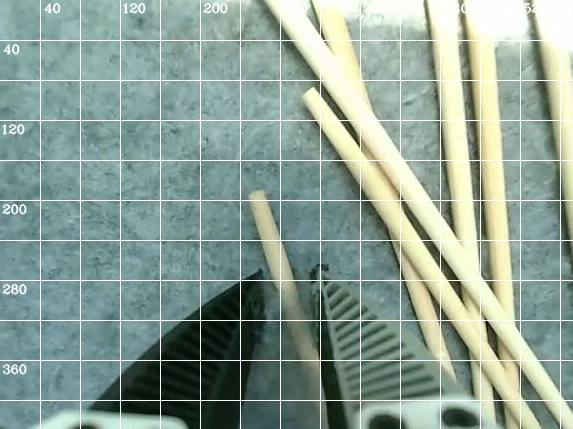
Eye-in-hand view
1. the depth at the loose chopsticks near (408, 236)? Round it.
roughly 12 centimetres
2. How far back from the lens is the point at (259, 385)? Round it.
roughly 15 centimetres
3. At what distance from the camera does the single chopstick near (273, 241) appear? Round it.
roughly 12 centimetres
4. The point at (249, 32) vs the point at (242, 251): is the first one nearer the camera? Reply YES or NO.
YES
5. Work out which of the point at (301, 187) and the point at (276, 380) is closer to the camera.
the point at (301, 187)
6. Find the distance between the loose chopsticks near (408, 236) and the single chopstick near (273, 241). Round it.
roughly 4 centimetres
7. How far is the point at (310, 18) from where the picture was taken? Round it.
roughly 11 centimetres
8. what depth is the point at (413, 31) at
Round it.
roughly 11 centimetres
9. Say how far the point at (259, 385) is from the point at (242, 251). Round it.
roughly 5 centimetres
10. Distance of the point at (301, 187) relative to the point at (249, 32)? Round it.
roughly 4 centimetres
